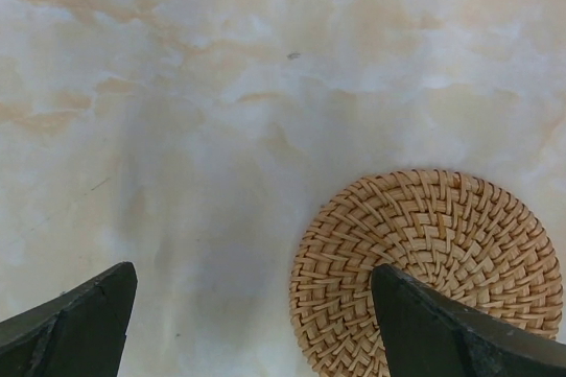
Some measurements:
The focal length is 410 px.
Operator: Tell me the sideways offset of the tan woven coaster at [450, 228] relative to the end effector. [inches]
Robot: 2.8 inches right to line up with the tan woven coaster at [450, 228].
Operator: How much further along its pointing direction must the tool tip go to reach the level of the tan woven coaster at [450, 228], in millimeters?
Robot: 11 millimeters ahead.
